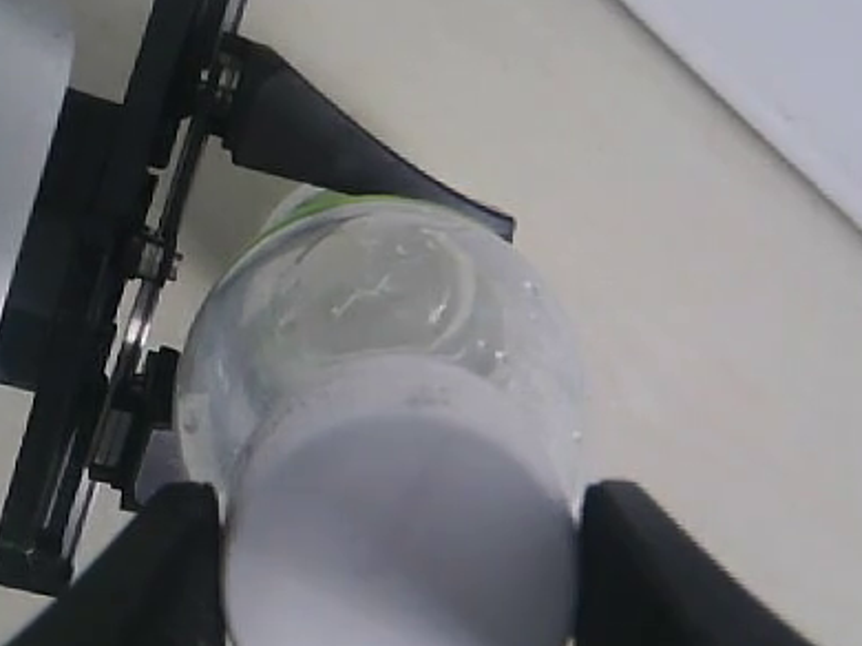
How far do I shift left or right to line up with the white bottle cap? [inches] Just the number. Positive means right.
-0.1
